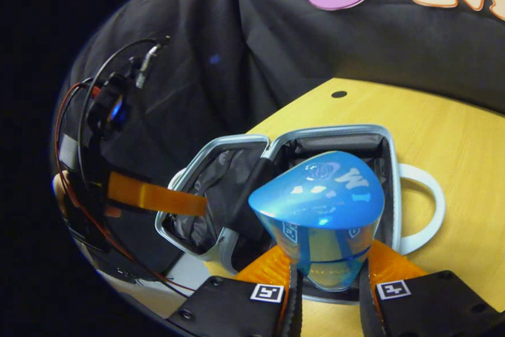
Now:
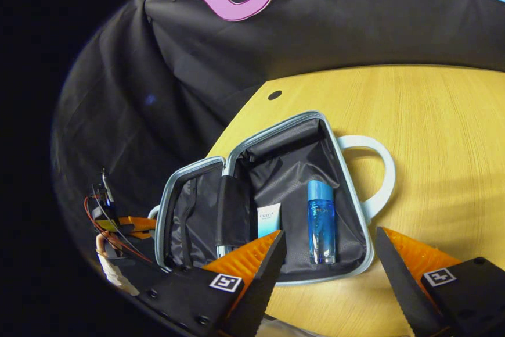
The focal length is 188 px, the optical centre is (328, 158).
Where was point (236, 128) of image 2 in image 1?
[290, 114]
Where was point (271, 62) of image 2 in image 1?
[345, 60]
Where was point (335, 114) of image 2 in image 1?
[396, 136]
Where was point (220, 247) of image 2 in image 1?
[227, 230]
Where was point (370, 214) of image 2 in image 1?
[405, 250]
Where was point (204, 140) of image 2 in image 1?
[254, 114]
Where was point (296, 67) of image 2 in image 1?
[372, 74]
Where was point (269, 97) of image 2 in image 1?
[333, 95]
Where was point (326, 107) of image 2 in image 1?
[389, 125]
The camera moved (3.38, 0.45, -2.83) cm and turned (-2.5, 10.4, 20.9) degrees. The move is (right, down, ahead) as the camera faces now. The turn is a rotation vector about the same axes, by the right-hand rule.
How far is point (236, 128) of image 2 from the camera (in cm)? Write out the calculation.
In image 1: (290, 114)
Lens distortion: too large to triangulate
Estimated depth ~ 58.4 cm
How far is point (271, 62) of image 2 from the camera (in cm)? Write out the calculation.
In image 1: (345, 60)
Lens distortion: too large to triangulate
Estimated depth ~ 60.6 cm
